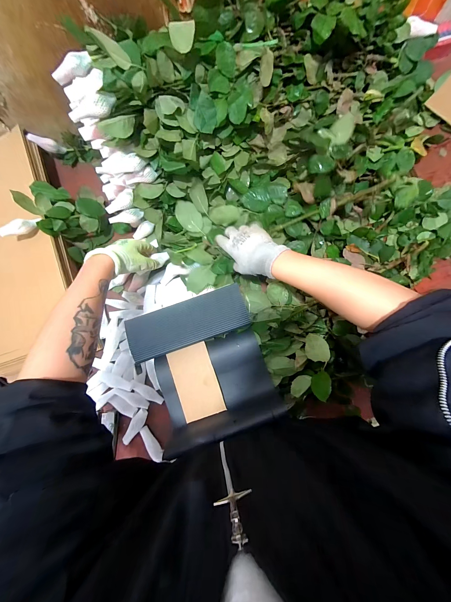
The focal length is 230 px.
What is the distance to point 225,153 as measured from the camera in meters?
0.500

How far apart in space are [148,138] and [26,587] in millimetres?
602

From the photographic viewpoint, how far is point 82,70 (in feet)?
1.434

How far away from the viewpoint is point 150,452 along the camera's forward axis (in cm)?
51.9

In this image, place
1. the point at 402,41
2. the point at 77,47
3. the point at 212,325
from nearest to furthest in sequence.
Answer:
the point at 212,325 < the point at 77,47 < the point at 402,41

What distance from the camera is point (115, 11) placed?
449mm

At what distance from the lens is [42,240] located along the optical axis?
2.028 feet

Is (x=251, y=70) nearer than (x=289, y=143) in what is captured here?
Yes

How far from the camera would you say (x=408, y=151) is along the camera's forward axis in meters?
0.563

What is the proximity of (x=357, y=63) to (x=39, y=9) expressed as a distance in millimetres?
651

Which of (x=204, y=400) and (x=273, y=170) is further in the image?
(x=273, y=170)

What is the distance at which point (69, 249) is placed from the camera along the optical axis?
54.9 centimetres

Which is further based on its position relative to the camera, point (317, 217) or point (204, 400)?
point (317, 217)

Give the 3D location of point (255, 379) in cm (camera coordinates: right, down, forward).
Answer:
(5.9, 15.2, 44.0)

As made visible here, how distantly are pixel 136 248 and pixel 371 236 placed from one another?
0.512 meters

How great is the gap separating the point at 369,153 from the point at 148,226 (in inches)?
22.67

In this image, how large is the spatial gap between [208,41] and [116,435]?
0.819m

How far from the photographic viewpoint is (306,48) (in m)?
0.464

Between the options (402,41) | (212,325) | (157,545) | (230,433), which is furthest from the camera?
(402,41)

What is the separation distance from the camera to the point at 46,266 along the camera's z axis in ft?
2.078

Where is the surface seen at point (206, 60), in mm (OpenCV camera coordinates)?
(-34, -444, 419)

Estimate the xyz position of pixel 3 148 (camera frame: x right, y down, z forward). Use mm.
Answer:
(-591, -405, 602)
